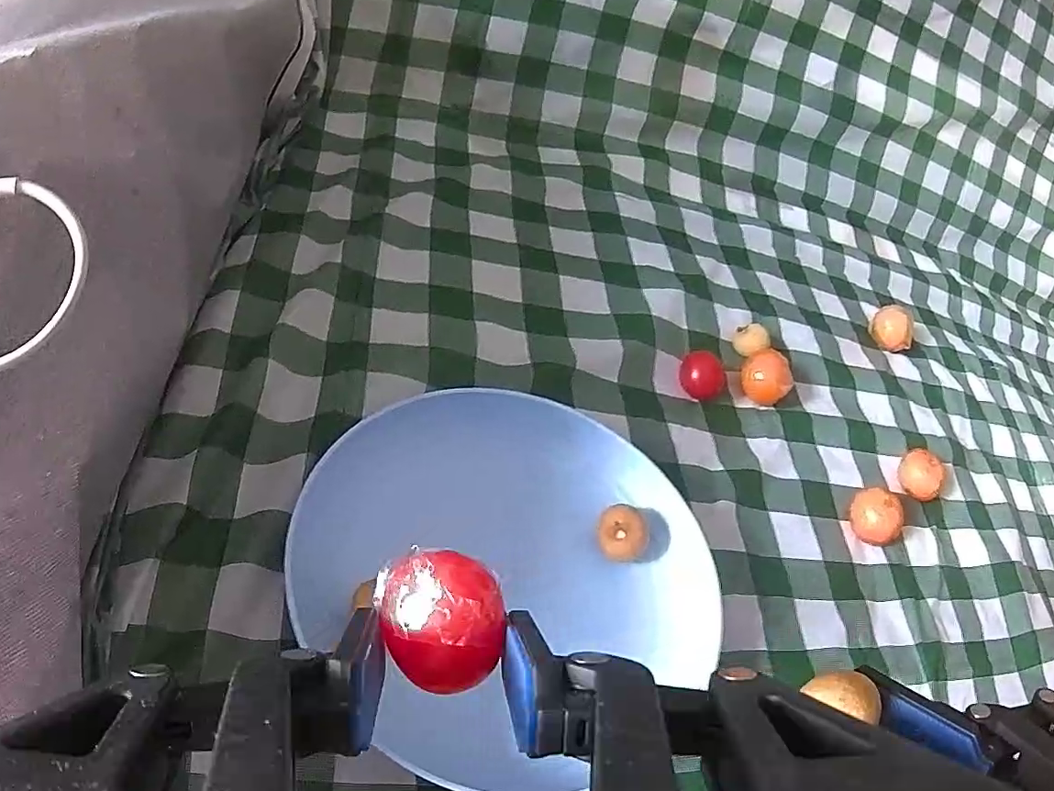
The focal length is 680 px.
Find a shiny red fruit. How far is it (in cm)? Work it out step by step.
Pixel: (442, 608)
Edges: (442, 550), (442, 693)
Size in pixels = 693 - 550 = 143 px
True size ~ 3.0 cm
Depth = focal length * true size / size in pixels = 680 * 3.0 / 143 = 14.3 cm
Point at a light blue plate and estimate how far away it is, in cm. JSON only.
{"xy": [508, 480], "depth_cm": 32.1}
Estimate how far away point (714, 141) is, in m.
0.54
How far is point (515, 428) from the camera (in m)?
0.33
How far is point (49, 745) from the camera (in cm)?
7.2
